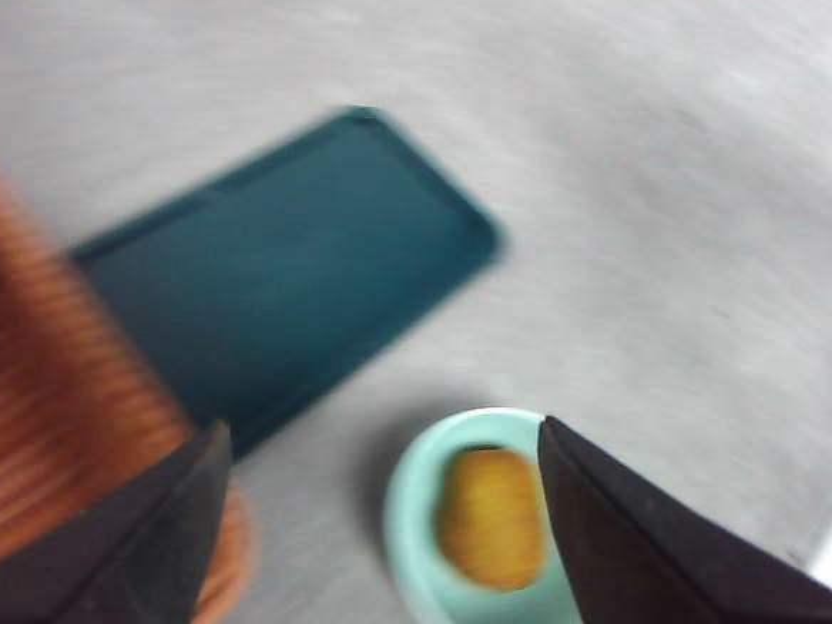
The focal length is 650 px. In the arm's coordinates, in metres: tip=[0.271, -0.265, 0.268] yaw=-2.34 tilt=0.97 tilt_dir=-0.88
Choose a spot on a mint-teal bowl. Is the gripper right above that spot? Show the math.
Mint-teal bowl: pixel (440, 596)
Where the gripper would land: (316, 618)
Offset right in the image ≈ 0.066 m
Offset up in the image ≈ 0.012 m
Image right, in the arm's axes = (cos(yaw), sin(yaw)) = (cos(-2.34), sin(-2.34)) = (-0.696, -0.718)
Image up, in the arm's axes = (-sin(yaw), cos(yaw)) = (0.718, -0.696)
Move = offset right * image right + offset up * image up = 0.066 * (-0.696, -0.718) + 0.012 * (0.718, -0.696) = (-0.037, -0.056) m
New position = tip + move = (0.271, -0.265) + (-0.037, -0.056) = (0.234, -0.321) m
Length of the move = sqrt((-0.037)^2 + (-0.056)^2) = 0.067 m
Lined up (within 0.02 m)? 0.067 >= 0.02, so no
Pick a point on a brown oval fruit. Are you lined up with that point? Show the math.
Brown oval fruit: pixel (492, 509)
Where the gripper would land: (316, 618)
Offset right in the image ≈ 0.083 m
Offset up in the image ≈ 0.045 m
Image right, in the arm's axes = (cos(yaw), sin(yaw)) = (cos(-2.34), sin(-2.34)) = (-0.696, -0.718)
Image up, in the arm's axes = (-sin(yaw), cos(yaw)) = (0.718, -0.696)
Move = offset right * image right + offset up * image up = 0.083 * (-0.696, -0.718) + 0.045 * (0.718, -0.696) = (-0.025, -0.091) m
New position = tip + move = (0.271, -0.265) + (-0.025, -0.091) = (0.246, -0.356) m
Length of the move = sqrt((-0.025)^2 + (-0.091)^2) = 0.094 m
Lined up (within 0.02 m)? 0.094 >= 0.02, so no
